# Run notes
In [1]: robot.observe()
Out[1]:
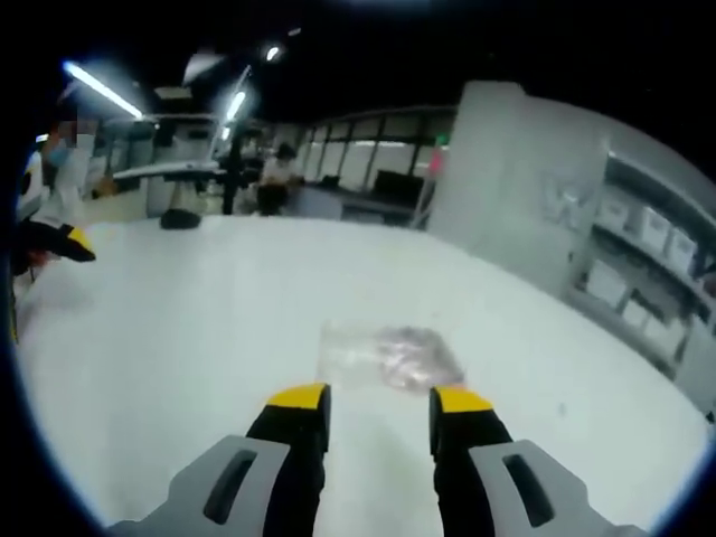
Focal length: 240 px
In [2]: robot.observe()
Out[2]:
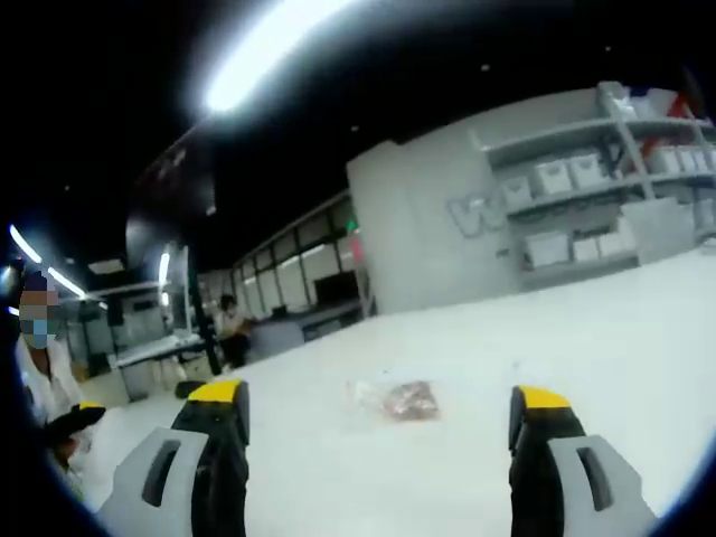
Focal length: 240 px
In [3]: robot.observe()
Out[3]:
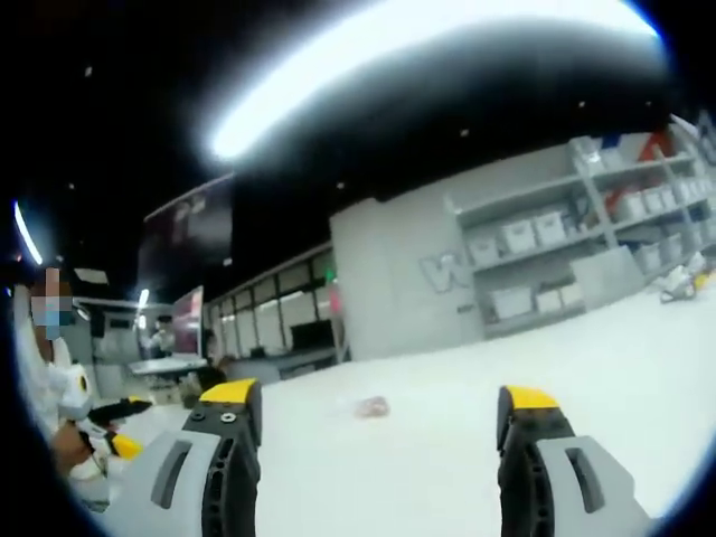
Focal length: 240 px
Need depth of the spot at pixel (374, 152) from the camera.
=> Roughly 271.4 cm.
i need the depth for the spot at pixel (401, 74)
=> Roughly 162.2 cm.
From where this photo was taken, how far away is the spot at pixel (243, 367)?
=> Roughly 235.4 cm.
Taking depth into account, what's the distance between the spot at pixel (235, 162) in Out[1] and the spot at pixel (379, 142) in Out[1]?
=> Roughly 406.4 cm.
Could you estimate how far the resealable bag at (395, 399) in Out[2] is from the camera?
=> Roughly 30.1 cm.
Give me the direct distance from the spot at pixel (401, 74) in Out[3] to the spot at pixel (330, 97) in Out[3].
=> Roughly 73.1 cm.
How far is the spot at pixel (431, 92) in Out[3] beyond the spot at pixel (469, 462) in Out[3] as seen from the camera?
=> Roughly 165.5 cm.
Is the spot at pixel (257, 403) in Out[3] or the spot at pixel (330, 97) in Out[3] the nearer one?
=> The spot at pixel (257, 403) in Out[3].
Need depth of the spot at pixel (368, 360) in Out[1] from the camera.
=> Roughly 20.8 cm.
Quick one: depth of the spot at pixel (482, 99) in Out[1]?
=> Roughly 243.3 cm.
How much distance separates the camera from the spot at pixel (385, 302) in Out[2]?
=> Roughly 331.7 cm.
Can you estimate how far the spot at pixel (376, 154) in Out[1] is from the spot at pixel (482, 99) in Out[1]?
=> Roughly 219.7 cm.
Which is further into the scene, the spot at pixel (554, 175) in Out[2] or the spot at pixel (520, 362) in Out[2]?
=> The spot at pixel (554, 175) in Out[2].
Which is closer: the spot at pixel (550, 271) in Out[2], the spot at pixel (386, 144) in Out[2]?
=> The spot at pixel (550, 271) in Out[2].
